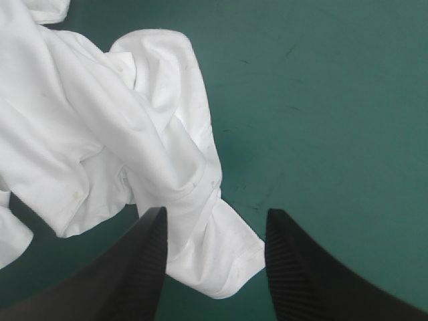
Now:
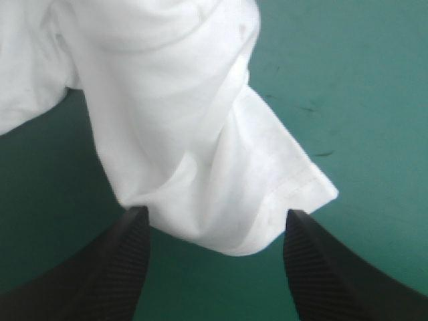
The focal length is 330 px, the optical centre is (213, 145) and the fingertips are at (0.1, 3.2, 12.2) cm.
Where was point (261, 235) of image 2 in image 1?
[233, 284]
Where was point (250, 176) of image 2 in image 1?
[224, 248]
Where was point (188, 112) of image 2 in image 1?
[189, 220]
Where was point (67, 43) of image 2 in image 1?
[129, 183]
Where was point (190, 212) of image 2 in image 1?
[192, 270]
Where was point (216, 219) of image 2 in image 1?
[206, 273]
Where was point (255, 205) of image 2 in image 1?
[228, 265]
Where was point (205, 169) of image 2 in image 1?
[199, 246]
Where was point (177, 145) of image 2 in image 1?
[184, 235]
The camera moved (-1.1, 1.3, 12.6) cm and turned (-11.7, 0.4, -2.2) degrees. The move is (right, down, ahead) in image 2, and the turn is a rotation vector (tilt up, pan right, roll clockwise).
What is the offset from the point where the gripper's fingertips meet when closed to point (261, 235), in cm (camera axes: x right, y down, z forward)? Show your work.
In image 1: (233, 284)
Lens distortion: small
Without the rotation = (233, 284) rotated by (11.7, -0.4, 2.2) degrees = (226, 211)
Disparity in x = 226 − 261 = -35 px
Pixels from centre = 226 − 213 = 13 px
Depth = (focal length × move right − pixels from centre × move ahead) ÷ disparity = (330 × (-1.1) − 13 × 12.6) ÷ (-35) = (-363 − 163.8) ÷ (-35) = -526.8 ÷ (-35) = 15.1 cm
Right of the camera = (x − centre x) × depth ÷ focal length = (261 − 213) × 15.1 ÷ 330 = 2.2 cm
Down from the camera = (y − centre y) × depth ÷ focal length = (235 − 145) × 15.1 ÷ 330 = 4.1 cm
From the fingertips = (right, down, depth) − fingertips = (2.2, 4.1, 15.1) − (0.1, 3.2, 12.2) = (2.1, 0.9, 2.9) cm
Between the fingers? no
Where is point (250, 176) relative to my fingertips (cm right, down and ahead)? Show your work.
In image 1: (224, 248)
Lens distortion: small
Without the rotation = (224, 248) rotated by (11.7, -0.4, 2.2) degrees = (219, 178)
Disparity in x = 219 − 250 = -31 px
Pixels from centre = 219 − 213 = 6 px
Depth = (focal length × move right − pixels from centre × move ahead) ÷ disparity = (330 × (-1.1) − 6 × 12.6) ÷ (-31) = (-363 − 75.6) ÷ (-31) = -438.6 ÷ (-31) = 14.1 cm
Right of the camera = (x − centre x) × depth ÷ focal length = (250 − 213) × 14.1 ÷ 330 = 1.6 cm
Down from the camera = (y − centre y) × depth ÷ focal length = (176 − 145) × 14.1 ÷ 330 = 1.3 cm
From the fingertips = (right, down, depth) − fingertips = (1.6, 1.3, 14.1) − (0.1, 3.2, 12.2) = (1.5, -1.9, 1.9) cm
Between the fingers? no
